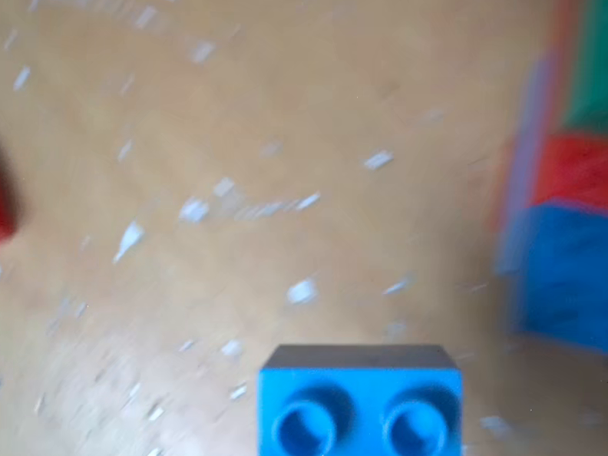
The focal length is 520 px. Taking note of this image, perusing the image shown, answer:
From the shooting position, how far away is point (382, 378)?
0.244ft

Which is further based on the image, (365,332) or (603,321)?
(365,332)

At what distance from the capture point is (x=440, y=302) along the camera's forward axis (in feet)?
0.59

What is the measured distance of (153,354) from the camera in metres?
0.19

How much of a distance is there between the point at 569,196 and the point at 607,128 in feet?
0.05

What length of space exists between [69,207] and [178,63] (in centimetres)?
6.5

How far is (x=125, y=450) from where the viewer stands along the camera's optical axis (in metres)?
0.19

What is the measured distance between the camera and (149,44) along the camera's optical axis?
0.677ft

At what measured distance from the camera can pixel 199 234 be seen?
19.4cm

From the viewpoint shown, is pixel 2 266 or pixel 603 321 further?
pixel 2 266

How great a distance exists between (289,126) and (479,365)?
0.11 metres

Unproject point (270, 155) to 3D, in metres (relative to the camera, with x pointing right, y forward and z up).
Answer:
(-0.011, 0.195, 0.024)

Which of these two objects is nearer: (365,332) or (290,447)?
(290,447)

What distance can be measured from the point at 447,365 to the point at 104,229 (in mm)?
157

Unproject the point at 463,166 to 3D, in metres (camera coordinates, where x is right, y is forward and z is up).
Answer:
(0.058, 0.185, 0.020)

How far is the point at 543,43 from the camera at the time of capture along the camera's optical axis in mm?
187

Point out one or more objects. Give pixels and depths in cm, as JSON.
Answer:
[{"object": "long light-blue lego brick", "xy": [361, 454], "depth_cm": 7.4}]

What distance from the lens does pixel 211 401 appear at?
186mm
